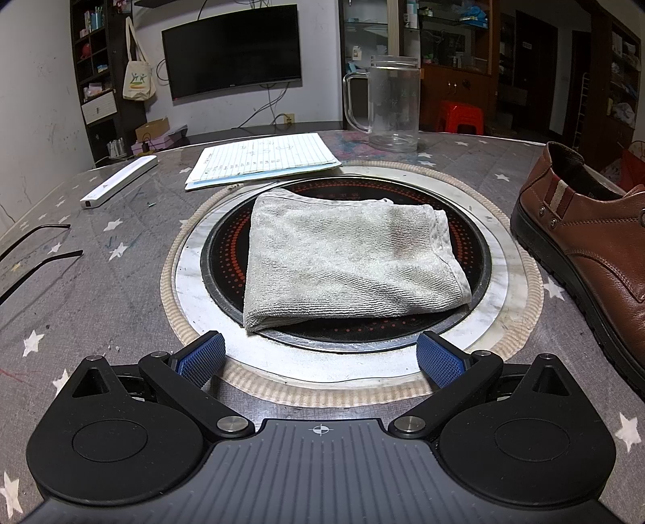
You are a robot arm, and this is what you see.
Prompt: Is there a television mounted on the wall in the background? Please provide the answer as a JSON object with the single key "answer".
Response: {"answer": "yes"}

Prompt: Compare the depth of the folded grey towel seen at [347, 258] and the spot at pixel [112, 111]. Which is farther?
Response: the spot at pixel [112, 111]

Prompt: How far away from the viewer does the spot at pixel [455, 357] sit, in centimetres? A rough figure will do.
Response: 10 centimetres

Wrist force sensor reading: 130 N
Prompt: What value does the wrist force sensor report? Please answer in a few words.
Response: 130 N

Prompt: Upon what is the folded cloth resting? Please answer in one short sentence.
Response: The folded cloth is resting on the round black disc in the middle of the table.

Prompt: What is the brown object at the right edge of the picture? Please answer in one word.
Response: Shoe

